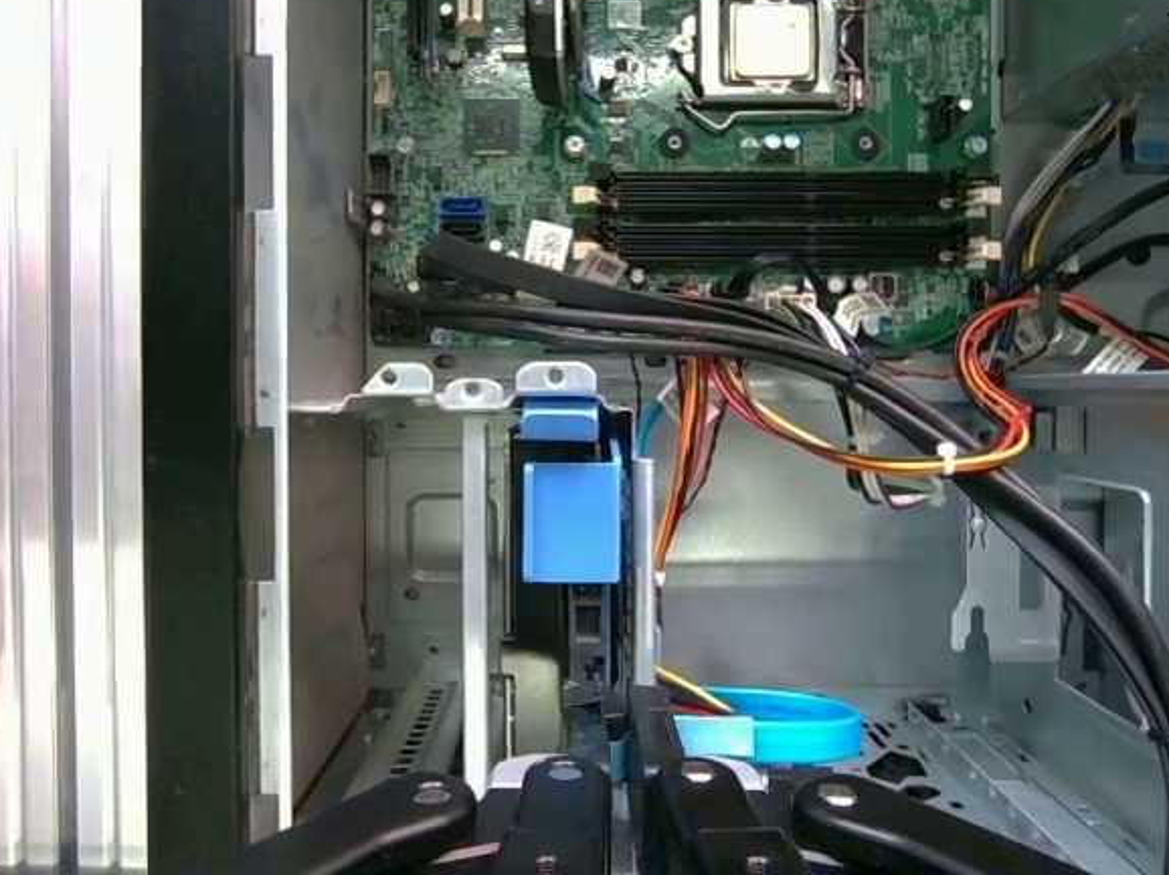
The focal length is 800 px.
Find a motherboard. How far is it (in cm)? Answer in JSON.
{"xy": [623, 95], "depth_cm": 31.2}
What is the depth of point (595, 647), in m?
0.179
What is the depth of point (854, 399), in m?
0.254
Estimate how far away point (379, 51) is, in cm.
31.2
